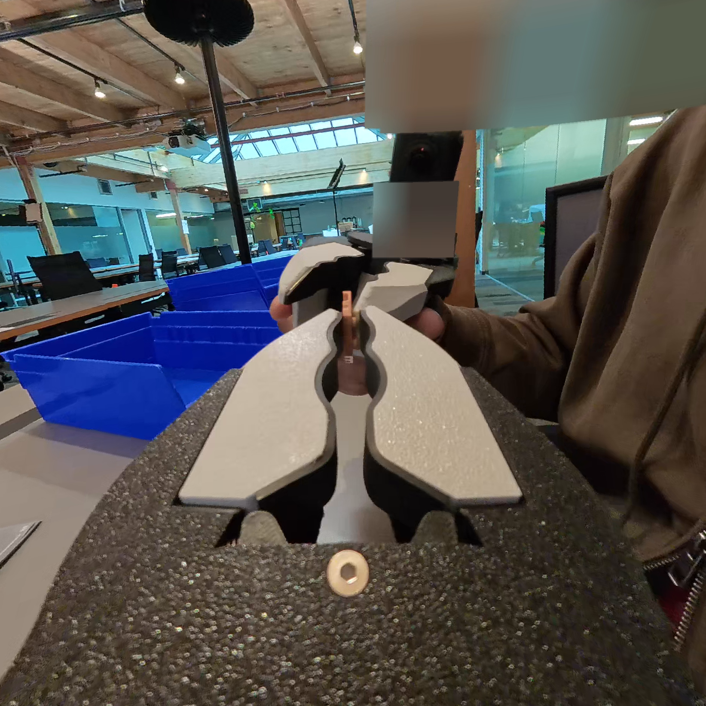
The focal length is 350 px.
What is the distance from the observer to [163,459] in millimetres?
72

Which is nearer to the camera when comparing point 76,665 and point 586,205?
point 76,665

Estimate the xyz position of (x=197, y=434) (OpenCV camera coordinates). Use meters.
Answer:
(-0.034, 0.018, 0.077)

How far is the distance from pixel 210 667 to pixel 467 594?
3.4cm

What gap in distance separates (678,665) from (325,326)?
0.10m

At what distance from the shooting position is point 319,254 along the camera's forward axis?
7.74 inches

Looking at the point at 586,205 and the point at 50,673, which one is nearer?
the point at 50,673

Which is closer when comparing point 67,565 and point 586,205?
point 67,565

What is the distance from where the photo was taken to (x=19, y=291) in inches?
169.98

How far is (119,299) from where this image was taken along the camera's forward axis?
2231mm

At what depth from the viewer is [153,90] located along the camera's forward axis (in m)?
4.60

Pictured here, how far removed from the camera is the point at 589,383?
320mm

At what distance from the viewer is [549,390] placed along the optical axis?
0.38 meters

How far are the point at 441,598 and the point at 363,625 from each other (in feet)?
0.04

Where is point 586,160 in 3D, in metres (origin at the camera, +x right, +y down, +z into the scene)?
(2.206, -1.828, 3.194)

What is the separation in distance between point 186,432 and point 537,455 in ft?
0.25

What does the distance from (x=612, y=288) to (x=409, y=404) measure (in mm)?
300

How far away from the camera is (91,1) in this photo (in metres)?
3.12

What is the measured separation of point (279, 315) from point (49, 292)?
3252 mm

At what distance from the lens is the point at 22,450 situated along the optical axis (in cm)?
40.6

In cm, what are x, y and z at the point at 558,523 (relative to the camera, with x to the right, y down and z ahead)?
(3.5, 2.9, 6.1)
